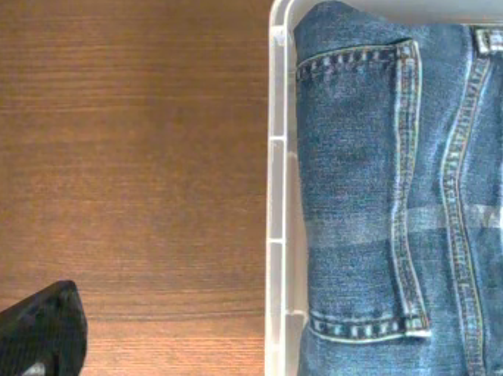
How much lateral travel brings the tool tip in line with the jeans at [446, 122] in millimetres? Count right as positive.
69
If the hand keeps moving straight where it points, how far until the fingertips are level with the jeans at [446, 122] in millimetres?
168
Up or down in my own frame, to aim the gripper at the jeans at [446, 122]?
down
